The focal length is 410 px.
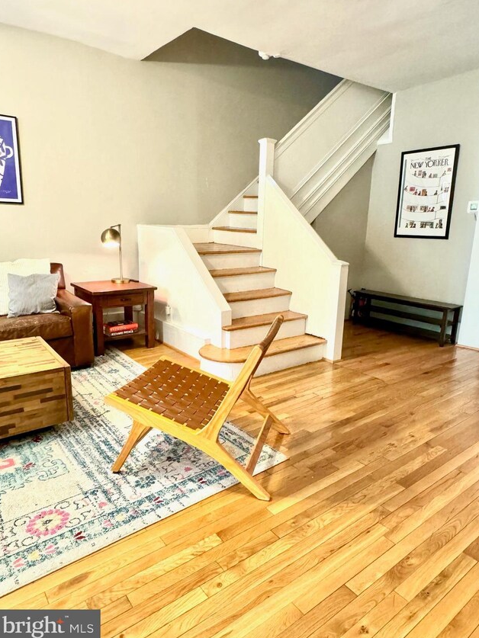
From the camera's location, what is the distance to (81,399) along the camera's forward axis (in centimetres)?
278

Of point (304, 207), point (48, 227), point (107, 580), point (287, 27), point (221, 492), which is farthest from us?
point (304, 207)

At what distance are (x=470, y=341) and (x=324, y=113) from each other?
9.72 ft

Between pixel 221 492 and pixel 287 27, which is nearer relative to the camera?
pixel 221 492

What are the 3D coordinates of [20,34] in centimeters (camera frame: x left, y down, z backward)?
(183, -238, -339)

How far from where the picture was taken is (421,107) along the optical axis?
4492 millimetres

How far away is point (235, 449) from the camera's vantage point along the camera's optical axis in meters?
2.22

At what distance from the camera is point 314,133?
4517mm

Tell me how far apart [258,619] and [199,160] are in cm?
432

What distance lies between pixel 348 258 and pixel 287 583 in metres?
4.36

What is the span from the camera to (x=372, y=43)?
3441 millimetres

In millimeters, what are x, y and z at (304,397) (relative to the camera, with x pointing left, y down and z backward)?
(-468, 564, -2913)

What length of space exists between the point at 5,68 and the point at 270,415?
3560 millimetres

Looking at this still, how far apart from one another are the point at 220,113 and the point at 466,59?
2.48m

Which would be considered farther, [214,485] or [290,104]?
[290,104]

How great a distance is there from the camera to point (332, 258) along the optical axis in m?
3.55

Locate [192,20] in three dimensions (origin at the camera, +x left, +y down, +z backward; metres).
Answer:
(0.35, -2.26, -3.07)

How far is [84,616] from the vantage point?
1.28 meters

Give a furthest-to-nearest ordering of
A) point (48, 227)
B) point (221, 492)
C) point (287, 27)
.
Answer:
point (48, 227) > point (287, 27) > point (221, 492)

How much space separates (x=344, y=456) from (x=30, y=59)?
13.1ft

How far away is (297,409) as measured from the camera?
8.94ft

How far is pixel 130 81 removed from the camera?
398 centimetres

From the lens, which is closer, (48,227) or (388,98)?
(48,227)
